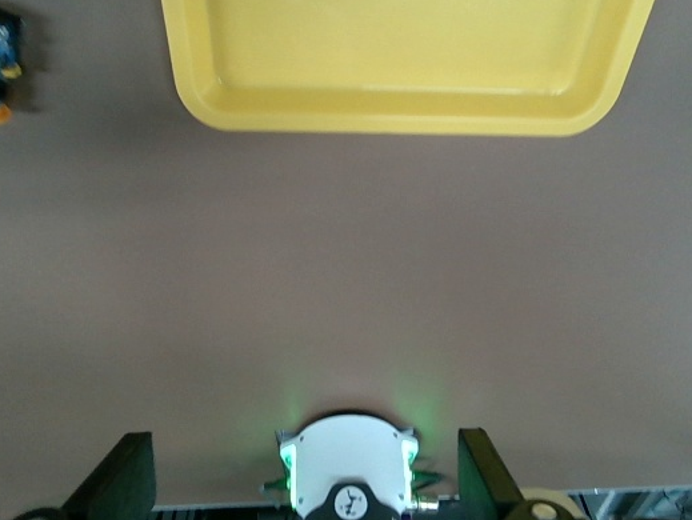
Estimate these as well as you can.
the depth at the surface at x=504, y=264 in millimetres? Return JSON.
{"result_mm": 521}
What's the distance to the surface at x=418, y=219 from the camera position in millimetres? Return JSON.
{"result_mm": 483}
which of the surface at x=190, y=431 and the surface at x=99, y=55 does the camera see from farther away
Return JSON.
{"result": "surface at x=190, y=431"}
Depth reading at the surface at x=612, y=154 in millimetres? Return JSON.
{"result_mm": 445}
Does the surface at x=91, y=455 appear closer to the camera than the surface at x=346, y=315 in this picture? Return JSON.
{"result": false}
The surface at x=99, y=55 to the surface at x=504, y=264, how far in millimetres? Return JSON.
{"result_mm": 405}
